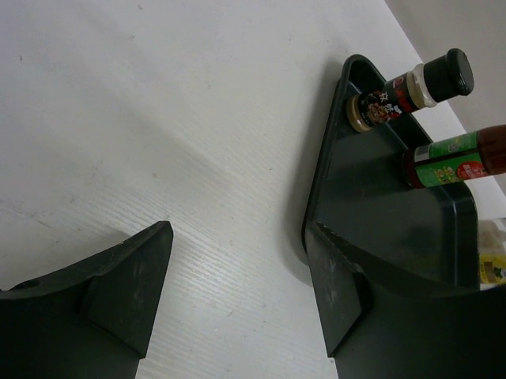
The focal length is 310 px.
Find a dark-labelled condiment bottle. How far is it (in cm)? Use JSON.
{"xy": [445, 78], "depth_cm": 25.2}
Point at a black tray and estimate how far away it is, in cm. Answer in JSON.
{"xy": [422, 230], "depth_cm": 39.1}
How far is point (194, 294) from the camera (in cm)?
18.5
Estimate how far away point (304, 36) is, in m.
0.305
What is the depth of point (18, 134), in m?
0.144
